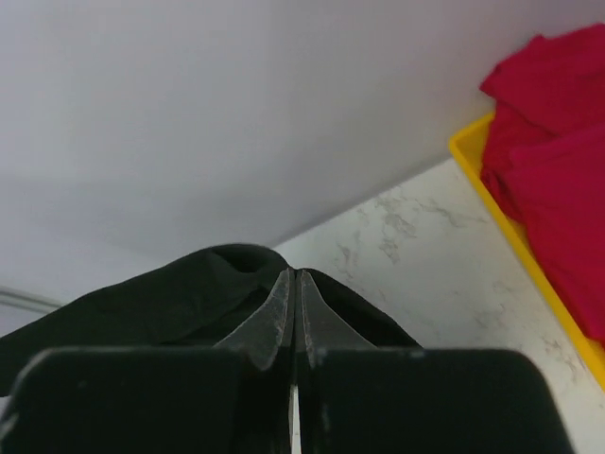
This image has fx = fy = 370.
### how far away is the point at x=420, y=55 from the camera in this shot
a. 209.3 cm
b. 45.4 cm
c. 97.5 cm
b

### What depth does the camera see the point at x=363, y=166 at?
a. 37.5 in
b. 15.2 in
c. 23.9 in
c

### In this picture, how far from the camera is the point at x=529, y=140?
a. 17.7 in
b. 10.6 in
a

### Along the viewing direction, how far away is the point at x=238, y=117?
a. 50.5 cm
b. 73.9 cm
a

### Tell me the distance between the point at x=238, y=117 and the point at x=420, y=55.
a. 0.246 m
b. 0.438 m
a

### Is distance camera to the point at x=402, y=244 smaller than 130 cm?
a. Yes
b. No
a

